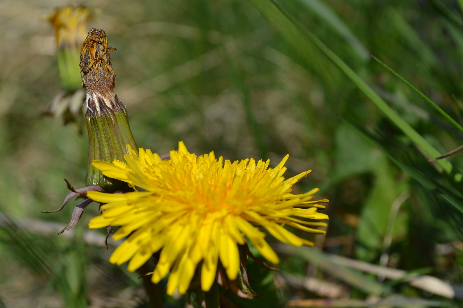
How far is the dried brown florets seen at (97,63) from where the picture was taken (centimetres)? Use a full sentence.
From the viewpoint of this photo, the dried brown florets seen at (97,63) are 7.5 cm away.
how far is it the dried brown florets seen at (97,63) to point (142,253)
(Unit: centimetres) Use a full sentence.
The direct distance between the dried brown florets seen at (97,63) and point (142,253) works out to 3.4 cm.
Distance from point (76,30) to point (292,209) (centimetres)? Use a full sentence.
Measured in 3D, the distance from point (292,209) to point (76,30) is 7.0 cm.
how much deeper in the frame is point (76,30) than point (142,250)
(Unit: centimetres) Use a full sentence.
Subtracting the depth of point (142,250) from that of point (76,30) gives 4.4 cm.
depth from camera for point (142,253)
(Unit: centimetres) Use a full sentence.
The distance between the camera and point (142,253) comes out to 6.1 cm.
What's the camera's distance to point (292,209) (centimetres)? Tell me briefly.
Point (292,209) has a depth from the camera of 6.6 cm.
